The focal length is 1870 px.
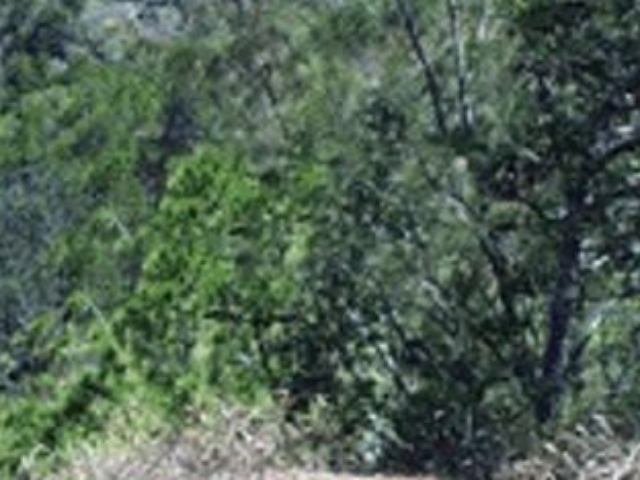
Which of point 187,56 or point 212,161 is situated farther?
point 187,56

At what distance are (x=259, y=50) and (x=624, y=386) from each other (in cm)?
590

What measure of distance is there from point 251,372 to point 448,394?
6.35 ft

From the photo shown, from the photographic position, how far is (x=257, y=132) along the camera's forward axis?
16.5 m

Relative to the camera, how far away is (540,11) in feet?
35.8

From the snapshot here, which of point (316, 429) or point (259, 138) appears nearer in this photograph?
point (316, 429)

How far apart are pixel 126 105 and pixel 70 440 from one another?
12.7 metres

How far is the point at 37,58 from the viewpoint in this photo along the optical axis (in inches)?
1554

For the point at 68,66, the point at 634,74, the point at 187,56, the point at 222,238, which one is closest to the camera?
the point at 634,74

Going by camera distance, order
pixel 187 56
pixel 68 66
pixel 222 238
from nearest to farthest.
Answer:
pixel 222 238, pixel 187 56, pixel 68 66

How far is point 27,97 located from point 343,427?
20.5m

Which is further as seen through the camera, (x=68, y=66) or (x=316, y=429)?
(x=68, y=66)

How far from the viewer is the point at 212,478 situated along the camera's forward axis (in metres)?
8.89

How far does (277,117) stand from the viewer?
50.0 feet

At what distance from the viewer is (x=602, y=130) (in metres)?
11.3

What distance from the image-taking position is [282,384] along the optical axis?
40.9ft

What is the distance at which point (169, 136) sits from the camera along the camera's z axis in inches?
934

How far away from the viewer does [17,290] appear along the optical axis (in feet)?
81.8

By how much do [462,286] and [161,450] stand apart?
3375 mm

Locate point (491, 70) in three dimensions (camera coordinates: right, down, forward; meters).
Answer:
(1.12, -1.11, 12.16)

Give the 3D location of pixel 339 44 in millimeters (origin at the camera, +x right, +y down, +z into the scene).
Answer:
(145, -1459, 13881)

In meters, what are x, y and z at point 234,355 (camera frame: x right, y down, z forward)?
(-0.62, 0.85, 13.76)

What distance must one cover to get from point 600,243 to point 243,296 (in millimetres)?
3274
